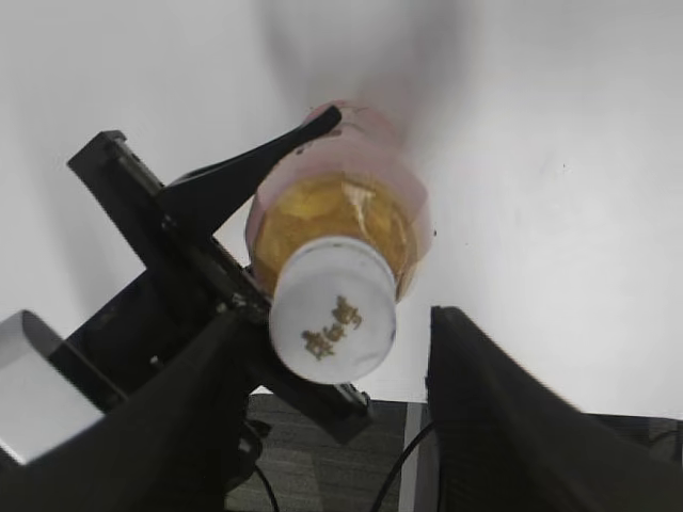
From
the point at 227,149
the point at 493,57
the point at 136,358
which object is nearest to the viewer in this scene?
the point at 136,358

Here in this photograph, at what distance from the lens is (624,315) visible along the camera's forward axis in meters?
0.328

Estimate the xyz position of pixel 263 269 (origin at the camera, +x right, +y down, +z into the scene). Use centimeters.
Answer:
(-2.7, 1.1, 17.2)

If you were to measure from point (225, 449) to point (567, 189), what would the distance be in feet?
0.877

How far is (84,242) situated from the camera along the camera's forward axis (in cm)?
46.5

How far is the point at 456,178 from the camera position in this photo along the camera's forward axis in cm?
32.7

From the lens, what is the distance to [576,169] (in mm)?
302

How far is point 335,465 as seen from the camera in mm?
1216

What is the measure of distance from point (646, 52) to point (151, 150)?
1.071 feet

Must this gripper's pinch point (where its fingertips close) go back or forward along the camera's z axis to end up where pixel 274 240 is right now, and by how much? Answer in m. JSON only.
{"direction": "forward", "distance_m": 0.043}

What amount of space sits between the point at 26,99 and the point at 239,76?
0.197 metres

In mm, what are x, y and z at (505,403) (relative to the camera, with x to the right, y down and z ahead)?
(24, 25, 79)

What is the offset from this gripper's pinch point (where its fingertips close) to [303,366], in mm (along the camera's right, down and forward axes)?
(-9, 7, 10)

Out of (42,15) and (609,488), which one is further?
(42,15)

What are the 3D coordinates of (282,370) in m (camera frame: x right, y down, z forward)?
(-0.025, 0.055, 0.216)

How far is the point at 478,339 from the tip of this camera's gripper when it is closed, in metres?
0.035

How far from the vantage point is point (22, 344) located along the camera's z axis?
142mm

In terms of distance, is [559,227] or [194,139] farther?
[194,139]

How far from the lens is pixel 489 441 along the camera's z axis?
7.9 cm

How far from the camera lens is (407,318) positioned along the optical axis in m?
0.383

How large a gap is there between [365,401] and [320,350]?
122 millimetres

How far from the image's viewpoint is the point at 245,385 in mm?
115

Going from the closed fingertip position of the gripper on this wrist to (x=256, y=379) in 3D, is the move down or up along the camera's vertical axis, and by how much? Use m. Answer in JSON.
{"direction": "down", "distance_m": 0.032}

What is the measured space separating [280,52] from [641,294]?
0.877 ft

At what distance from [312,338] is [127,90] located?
0.321m

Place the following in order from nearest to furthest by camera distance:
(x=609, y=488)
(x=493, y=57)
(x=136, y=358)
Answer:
(x=609, y=488), (x=136, y=358), (x=493, y=57)

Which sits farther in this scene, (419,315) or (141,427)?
(419,315)
